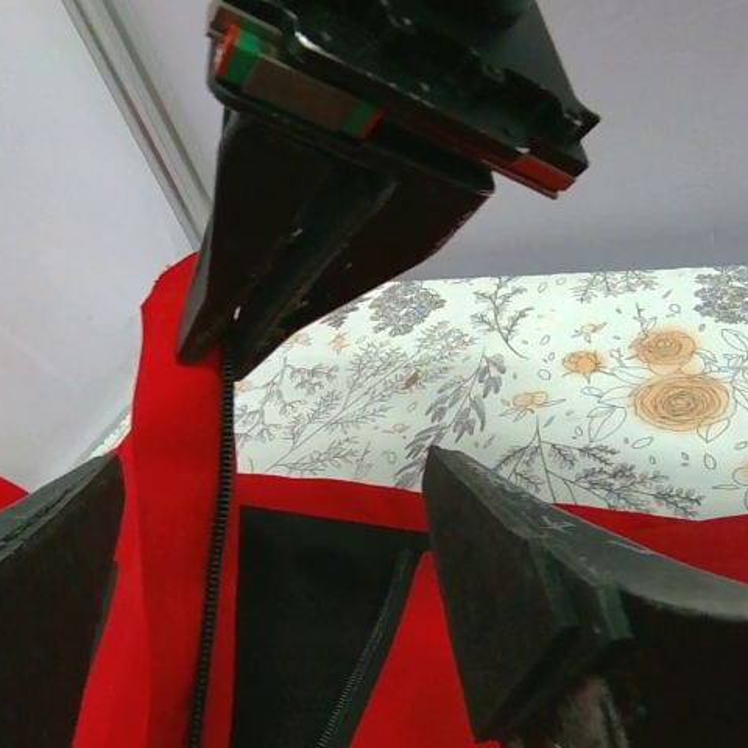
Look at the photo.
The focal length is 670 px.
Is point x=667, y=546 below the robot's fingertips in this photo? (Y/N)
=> Y.
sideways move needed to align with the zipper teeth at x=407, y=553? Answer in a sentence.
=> Seen from the wrist camera, the zipper teeth at x=407, y=553 is offset from the fingertips by 58 mm right.
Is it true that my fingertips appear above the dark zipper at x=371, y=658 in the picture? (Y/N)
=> Y.
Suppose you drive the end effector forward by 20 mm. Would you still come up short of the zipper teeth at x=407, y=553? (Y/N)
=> Y
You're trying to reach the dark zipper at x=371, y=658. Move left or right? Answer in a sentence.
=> The lateral correction needed for the dark zipper at x=371, y=658 is to the right.
